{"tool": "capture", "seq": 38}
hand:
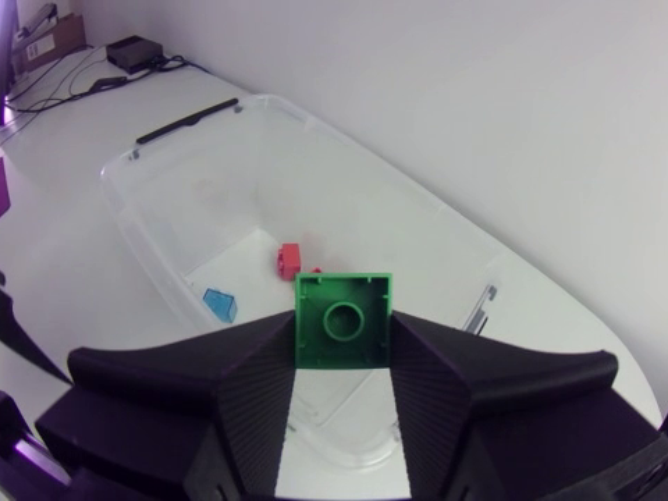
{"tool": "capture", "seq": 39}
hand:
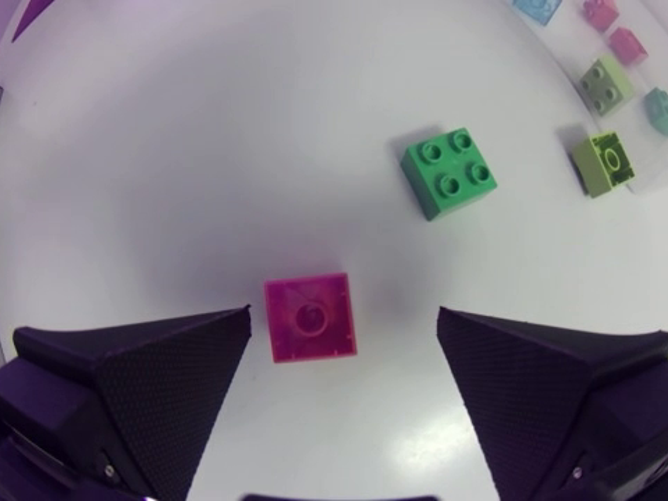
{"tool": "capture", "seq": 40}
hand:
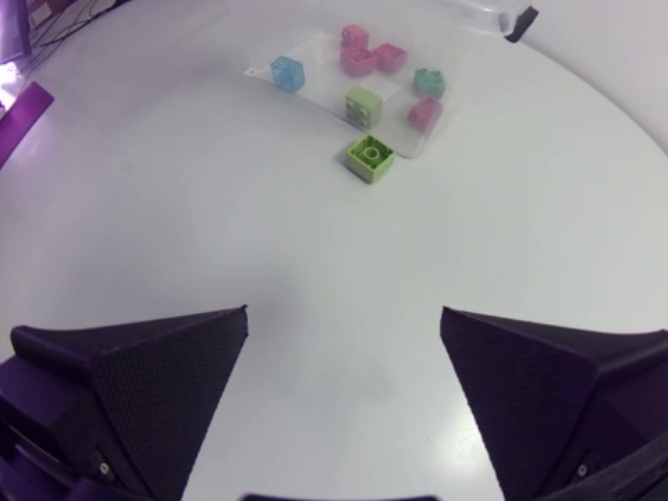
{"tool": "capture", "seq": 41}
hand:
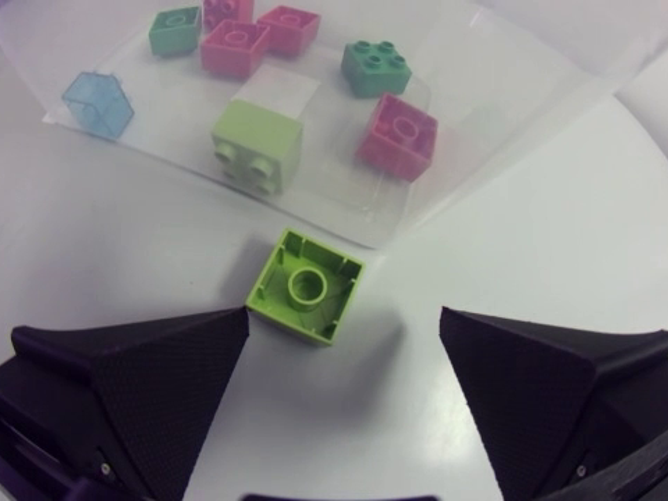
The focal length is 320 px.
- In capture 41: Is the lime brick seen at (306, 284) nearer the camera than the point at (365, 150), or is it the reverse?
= point at (365, 150)
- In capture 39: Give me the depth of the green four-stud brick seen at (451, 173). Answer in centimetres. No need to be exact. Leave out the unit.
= 12
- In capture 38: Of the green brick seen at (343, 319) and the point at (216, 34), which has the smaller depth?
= green brick seen at (343, 319)
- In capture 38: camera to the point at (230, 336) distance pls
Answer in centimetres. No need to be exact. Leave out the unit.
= 7
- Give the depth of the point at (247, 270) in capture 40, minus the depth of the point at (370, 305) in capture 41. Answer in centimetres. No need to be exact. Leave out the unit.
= 12
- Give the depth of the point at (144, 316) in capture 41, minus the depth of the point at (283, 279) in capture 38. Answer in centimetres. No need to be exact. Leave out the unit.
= -26
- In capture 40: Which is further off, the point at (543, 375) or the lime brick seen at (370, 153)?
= lime brick seen at (370, 153)
